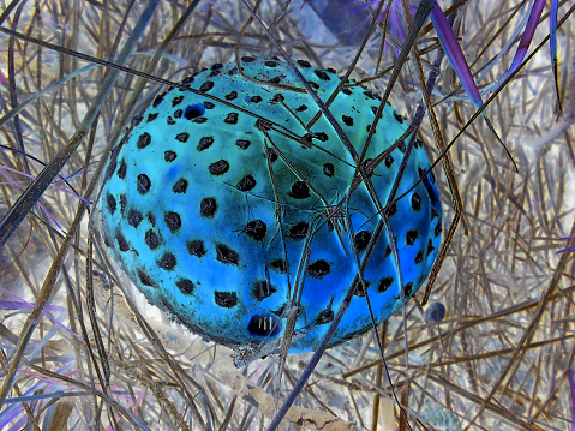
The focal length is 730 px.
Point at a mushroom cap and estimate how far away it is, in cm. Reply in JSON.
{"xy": [267, 208], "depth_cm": 20.5}
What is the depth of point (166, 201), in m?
0.211
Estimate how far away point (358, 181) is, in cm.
20.6
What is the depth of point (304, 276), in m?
0.207
